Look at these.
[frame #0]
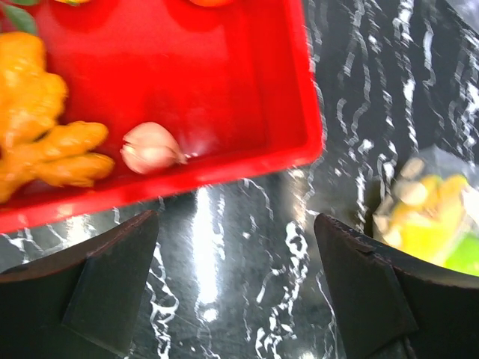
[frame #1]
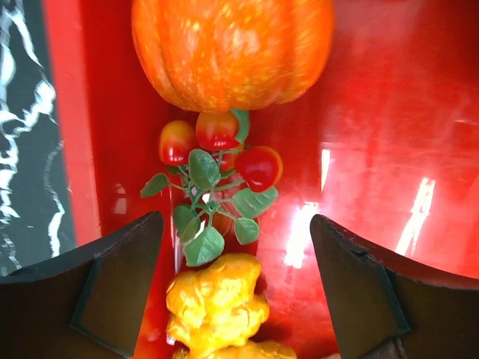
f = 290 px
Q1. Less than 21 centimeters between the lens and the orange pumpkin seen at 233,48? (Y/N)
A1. Y

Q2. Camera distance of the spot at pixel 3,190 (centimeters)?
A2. 21.4

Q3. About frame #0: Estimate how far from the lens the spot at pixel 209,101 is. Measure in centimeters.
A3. 29.6

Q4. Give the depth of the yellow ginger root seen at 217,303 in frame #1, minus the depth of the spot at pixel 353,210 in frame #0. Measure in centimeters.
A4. -17.5

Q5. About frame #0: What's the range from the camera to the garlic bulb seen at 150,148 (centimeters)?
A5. 24.4

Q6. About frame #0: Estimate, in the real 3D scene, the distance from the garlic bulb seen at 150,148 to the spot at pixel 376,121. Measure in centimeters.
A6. 28.3

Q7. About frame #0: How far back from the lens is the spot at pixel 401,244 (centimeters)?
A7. 33.2

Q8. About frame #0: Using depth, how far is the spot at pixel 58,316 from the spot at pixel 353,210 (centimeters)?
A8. 34.9

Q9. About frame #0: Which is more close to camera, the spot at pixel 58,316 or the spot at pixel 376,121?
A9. spot at pixel 58,316

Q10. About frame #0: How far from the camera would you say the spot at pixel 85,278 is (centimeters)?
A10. 7.9

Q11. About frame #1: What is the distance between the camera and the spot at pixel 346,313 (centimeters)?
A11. 9.9

